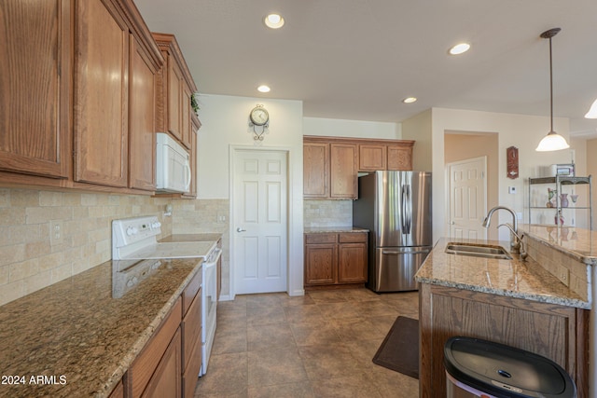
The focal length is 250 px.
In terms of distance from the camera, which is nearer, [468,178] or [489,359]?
[489,359]

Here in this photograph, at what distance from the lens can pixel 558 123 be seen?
410 centimetres

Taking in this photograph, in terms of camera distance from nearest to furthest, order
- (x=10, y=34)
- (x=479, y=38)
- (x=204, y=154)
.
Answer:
(x=10, y=34) → (x=479, y=38) → (x=204, y=154)

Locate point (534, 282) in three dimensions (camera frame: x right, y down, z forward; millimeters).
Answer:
(1212, 432, 1289)

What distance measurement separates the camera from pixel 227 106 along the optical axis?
3.28m

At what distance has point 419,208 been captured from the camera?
11.8ft

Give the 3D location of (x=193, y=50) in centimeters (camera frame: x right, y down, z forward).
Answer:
(-97, -137, 232)

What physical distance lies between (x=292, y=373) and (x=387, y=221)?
234 cm

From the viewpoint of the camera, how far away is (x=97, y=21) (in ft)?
3.53

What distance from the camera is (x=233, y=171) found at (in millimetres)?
3301

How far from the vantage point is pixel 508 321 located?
1.24 metres

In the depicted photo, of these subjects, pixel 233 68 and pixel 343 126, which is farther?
pixel 343 126

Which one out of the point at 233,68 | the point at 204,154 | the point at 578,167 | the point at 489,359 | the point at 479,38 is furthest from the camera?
the point at 578,167

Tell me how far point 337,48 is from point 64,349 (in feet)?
8.55

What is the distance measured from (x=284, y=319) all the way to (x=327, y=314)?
1.66 ft

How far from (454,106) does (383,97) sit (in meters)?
1.19

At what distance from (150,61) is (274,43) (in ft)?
3.41

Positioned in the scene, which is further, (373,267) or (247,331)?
(373,267)

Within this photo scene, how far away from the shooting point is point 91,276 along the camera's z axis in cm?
138

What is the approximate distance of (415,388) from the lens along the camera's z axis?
1.76m

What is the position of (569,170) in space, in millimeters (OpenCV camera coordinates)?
(3970, -424, 3672)

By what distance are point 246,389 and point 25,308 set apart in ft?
4.53

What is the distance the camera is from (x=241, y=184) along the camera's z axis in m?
3.44
